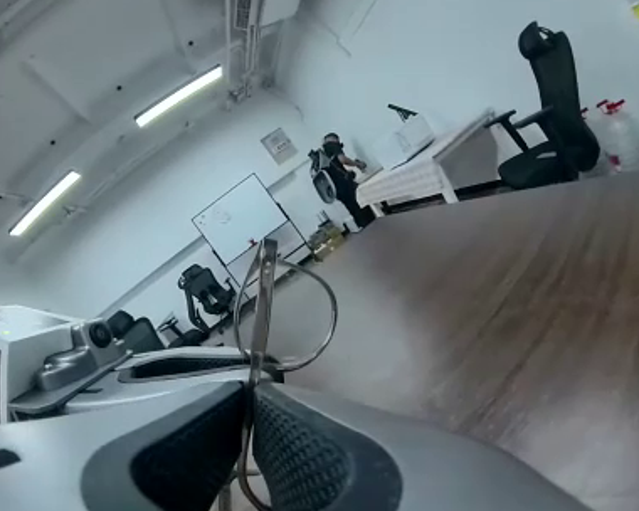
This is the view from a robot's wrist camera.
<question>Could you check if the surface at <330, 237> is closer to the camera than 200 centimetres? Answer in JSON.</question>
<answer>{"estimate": false}</answer>
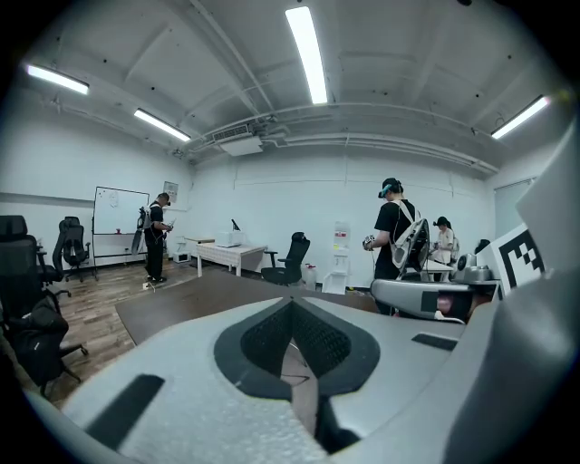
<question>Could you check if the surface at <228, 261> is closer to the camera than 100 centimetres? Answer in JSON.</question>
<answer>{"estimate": false}</answer>
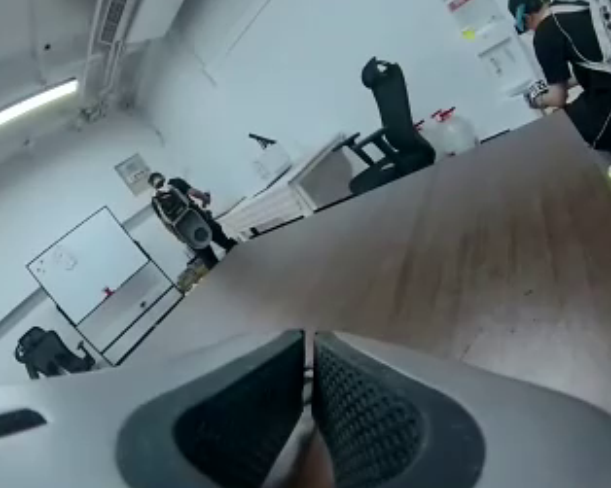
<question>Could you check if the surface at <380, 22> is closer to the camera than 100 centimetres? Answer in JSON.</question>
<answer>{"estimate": false}</answer>
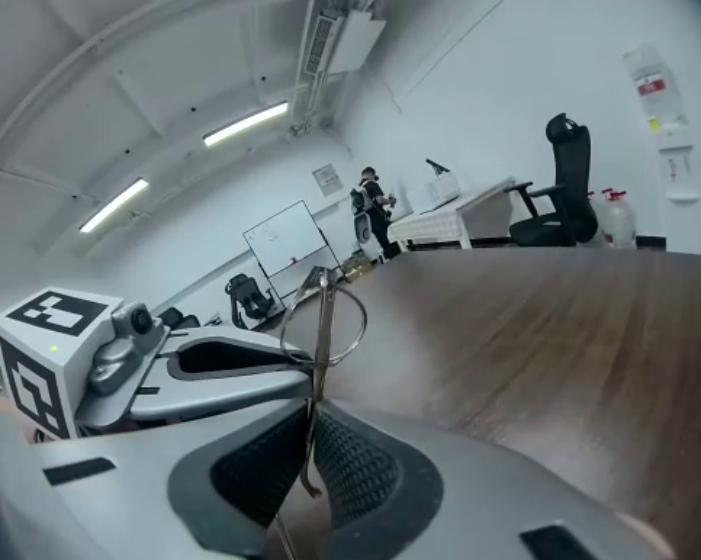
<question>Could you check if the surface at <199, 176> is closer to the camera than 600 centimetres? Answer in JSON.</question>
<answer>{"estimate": true}</answer>
